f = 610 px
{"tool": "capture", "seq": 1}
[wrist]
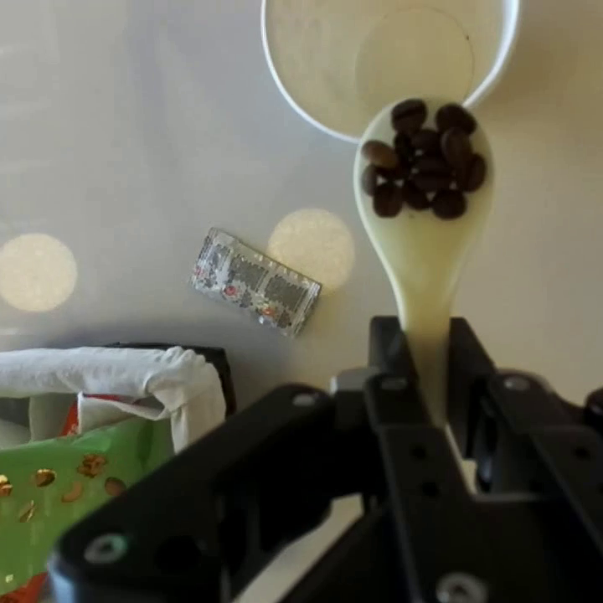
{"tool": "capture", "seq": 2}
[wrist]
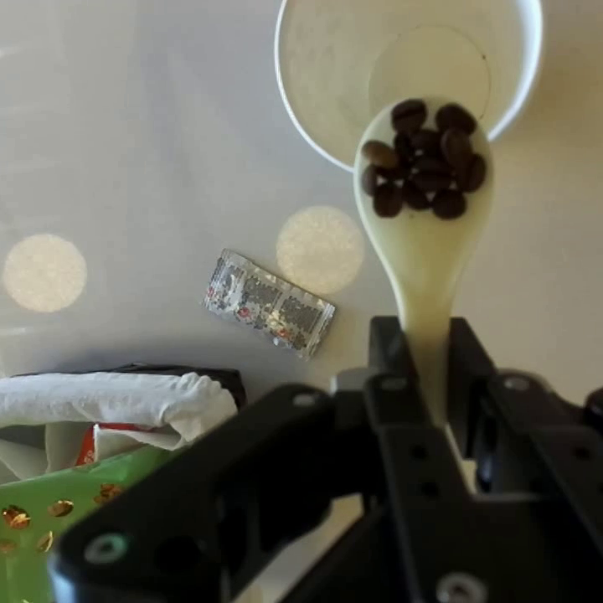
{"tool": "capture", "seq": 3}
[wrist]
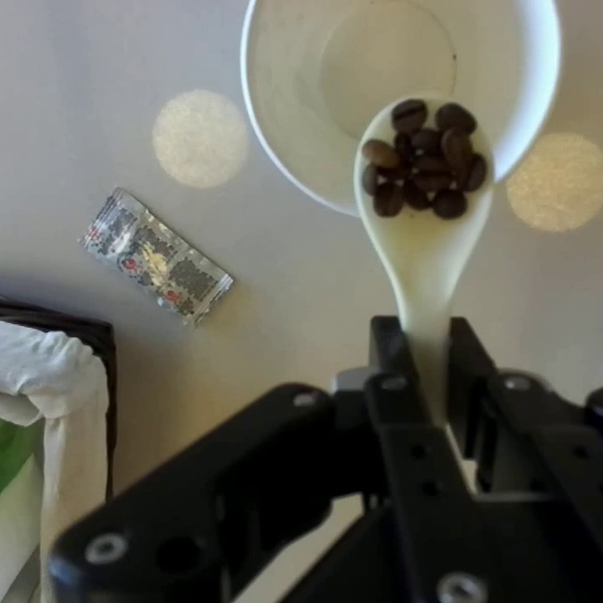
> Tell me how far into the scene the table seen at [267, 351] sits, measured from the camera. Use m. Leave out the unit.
0.328
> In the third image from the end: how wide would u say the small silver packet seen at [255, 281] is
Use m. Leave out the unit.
0.035
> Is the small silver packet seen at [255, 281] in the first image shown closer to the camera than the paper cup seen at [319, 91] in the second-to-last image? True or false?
false
